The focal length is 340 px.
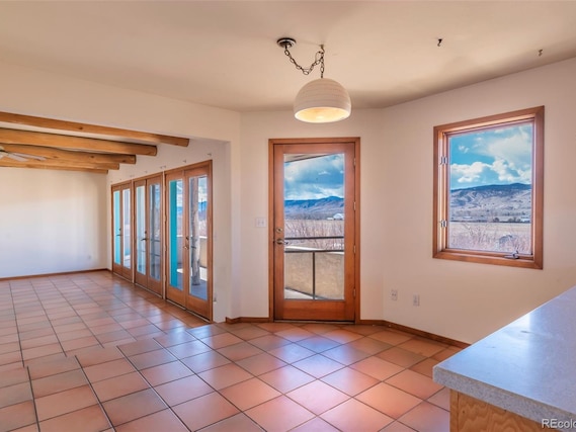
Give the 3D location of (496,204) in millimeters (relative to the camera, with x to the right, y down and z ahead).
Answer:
(1954, -105, 3251)

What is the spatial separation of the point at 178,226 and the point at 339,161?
2781mm

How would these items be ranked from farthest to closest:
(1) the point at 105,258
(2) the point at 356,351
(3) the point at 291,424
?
(1) the point at 105,258 → (2) the point at 356,351 → (3) the point at 291,424

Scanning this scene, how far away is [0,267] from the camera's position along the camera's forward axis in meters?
7.03

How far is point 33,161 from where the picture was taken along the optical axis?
21.0 feet

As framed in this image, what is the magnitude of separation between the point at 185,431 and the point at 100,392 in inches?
35.2

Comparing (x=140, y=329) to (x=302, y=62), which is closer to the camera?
(x=302, y=62)

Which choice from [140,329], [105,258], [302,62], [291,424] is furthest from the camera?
[105,258]

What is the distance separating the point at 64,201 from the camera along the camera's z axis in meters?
7.72

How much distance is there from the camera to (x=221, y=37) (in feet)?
7.87

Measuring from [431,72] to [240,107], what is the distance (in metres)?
2.06

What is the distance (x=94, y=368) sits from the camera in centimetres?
297

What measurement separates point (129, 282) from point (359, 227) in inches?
202

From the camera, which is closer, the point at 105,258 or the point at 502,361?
the point at 502,361

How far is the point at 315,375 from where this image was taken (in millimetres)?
2855

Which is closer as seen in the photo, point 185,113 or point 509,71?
point 509,71

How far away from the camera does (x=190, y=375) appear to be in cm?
285

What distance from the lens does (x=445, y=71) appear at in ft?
9.88

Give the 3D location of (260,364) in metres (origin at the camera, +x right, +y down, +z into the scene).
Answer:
(-0.24, 1.33, 3.06)

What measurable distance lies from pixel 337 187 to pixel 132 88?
245cm

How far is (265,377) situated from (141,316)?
2590 millimetres

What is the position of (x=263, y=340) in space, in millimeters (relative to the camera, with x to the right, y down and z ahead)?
(-258, 1314, 3628)

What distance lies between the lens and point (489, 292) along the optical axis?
322 centimetres
